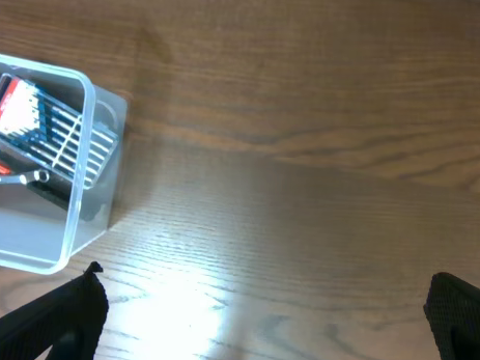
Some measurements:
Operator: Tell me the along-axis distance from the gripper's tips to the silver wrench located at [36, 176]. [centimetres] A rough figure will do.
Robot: Approx. 27 cm.
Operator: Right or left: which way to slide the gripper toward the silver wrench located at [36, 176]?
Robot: Left for the silver wrench located at [36, 176].
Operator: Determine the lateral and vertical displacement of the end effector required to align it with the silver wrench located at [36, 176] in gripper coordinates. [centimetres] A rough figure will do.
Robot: You'd move 26 cm to the left and 9 cm down.
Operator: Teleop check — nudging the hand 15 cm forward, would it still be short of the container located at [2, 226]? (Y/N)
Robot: Y.
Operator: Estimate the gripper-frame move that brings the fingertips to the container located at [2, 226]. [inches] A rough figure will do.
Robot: Using the gripper's own axes, the move from the fingertips to the container located at [2, 226] is 12 in to the left, 6 in down and 11 in forward.
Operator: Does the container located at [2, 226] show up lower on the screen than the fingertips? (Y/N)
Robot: N.
